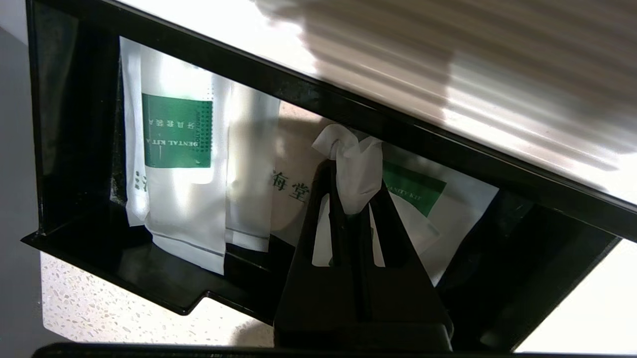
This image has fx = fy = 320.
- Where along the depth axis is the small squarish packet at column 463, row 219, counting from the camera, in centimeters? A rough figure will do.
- The depth is 14 centimeters.
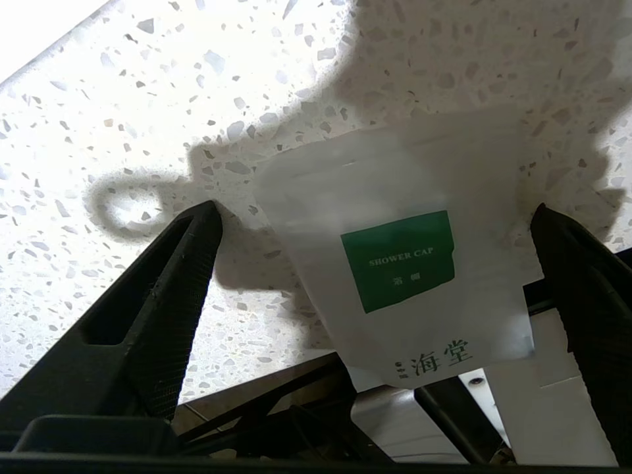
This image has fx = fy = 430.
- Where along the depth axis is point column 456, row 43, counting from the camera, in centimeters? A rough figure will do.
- The depth is 10 centimeters.
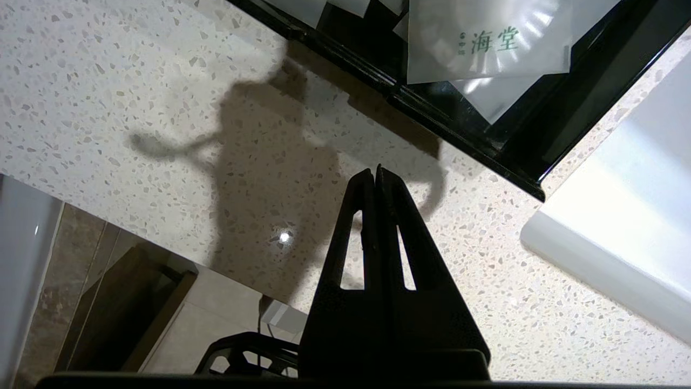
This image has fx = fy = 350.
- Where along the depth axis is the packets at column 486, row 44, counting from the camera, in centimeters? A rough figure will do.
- The depth is 15 centimeters.
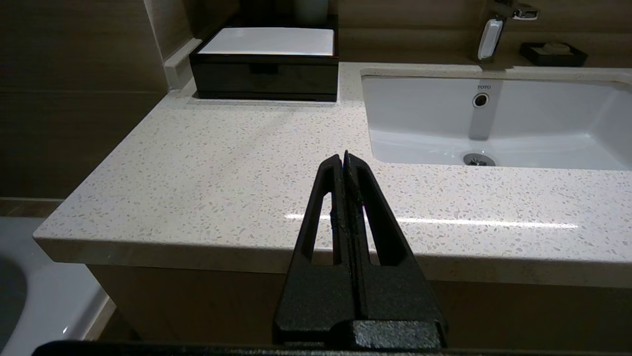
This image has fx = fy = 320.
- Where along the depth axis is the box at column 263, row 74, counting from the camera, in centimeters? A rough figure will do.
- The depth is 48 centimeters.
